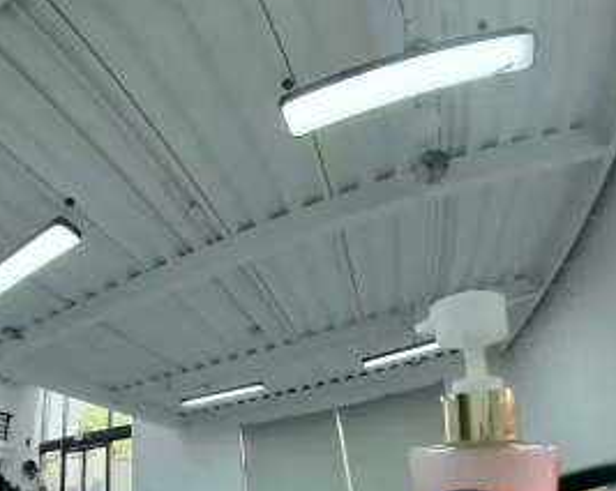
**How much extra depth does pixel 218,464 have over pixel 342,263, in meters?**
1.63 meters

